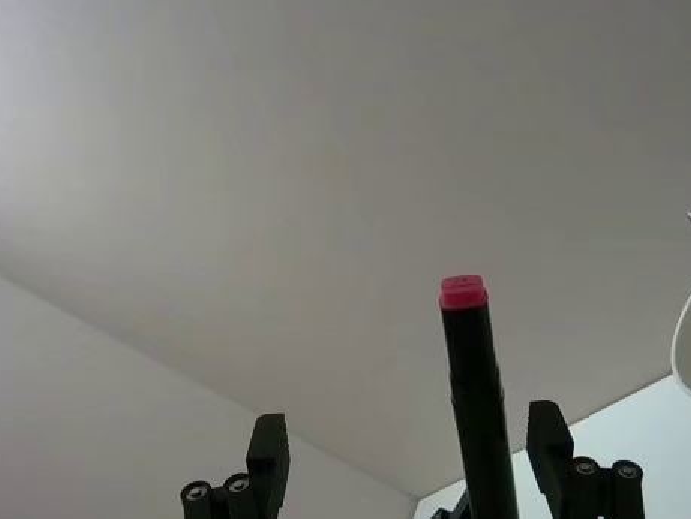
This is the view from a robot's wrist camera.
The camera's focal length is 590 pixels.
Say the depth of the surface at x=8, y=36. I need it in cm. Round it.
I'd estimate 49 cm.
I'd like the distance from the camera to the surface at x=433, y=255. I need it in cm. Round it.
47 cm, roughly.
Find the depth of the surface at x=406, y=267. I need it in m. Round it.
0.50 m, roughly.
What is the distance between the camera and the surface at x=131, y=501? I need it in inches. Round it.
30 in or so.
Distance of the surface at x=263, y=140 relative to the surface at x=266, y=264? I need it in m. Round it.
~0.16 m
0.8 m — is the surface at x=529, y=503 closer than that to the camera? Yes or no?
Yes
